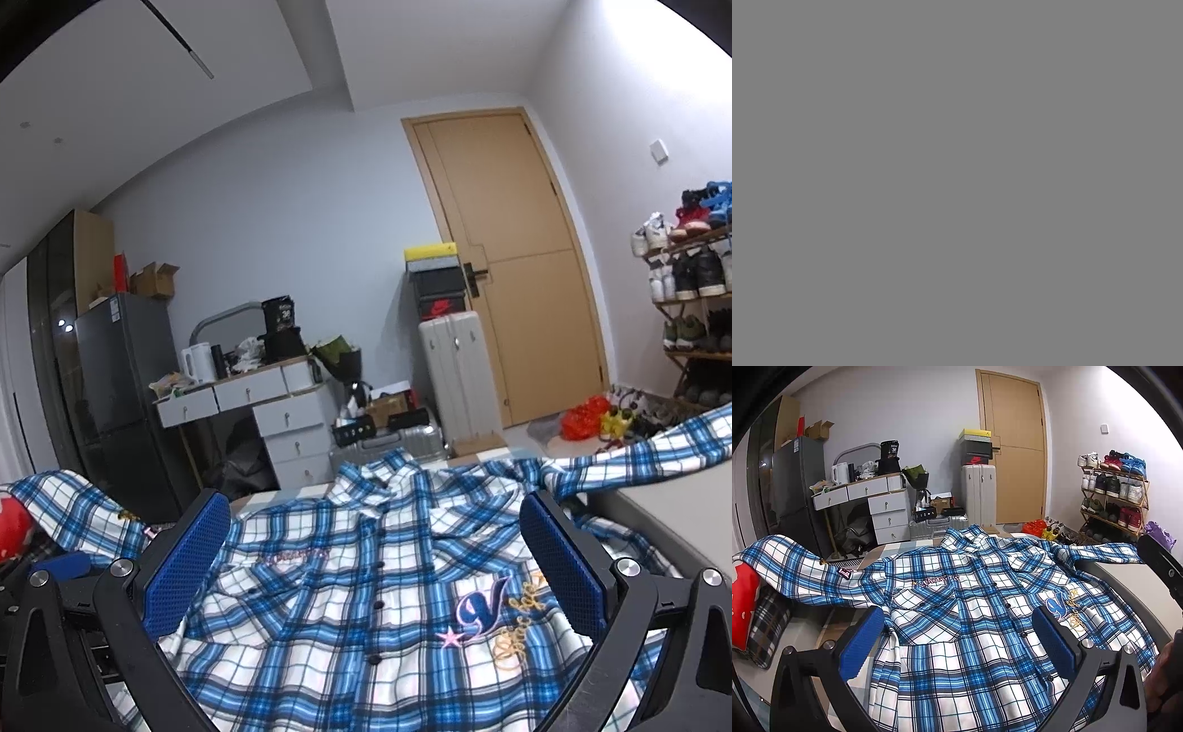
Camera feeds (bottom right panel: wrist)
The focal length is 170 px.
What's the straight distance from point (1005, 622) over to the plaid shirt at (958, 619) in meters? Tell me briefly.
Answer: About 0.076 metres apart.
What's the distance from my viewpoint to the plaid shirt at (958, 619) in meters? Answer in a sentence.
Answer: That's 0.268 metres.
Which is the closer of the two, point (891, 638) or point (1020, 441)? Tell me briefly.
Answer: Closer: point (891, 638)
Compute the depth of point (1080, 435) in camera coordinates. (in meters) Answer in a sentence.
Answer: It's roughly 1.094 metres from the lens.
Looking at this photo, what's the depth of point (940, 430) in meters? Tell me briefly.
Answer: 1.407 metres, roughly.
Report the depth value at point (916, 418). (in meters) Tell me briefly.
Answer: Estimated at 1.306 metres.
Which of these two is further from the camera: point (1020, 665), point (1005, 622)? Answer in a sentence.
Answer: Point (1005, 622) is more distant.
